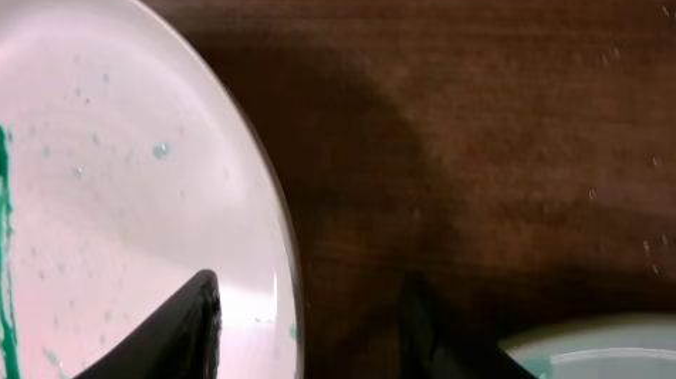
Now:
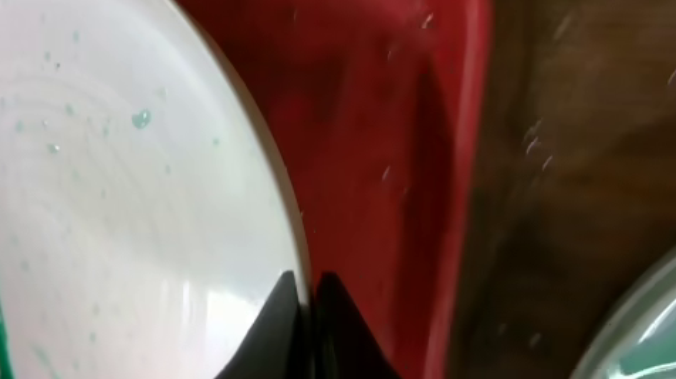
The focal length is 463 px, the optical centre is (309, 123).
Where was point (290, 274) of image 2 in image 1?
on the gripper
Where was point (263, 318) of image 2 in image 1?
on the gripper
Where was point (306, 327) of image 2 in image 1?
on the gripper
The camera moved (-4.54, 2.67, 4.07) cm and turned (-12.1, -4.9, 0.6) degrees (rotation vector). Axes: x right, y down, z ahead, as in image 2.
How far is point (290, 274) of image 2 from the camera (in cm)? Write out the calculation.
In image 1: it moves with the camera, so can't triangulate
Depth by eye ≈ 8.8 cm
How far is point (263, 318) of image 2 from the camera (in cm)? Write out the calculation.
In image 1: it moves with the camera, so can't triangulate
Depth by eye ≈ 7.1 cm
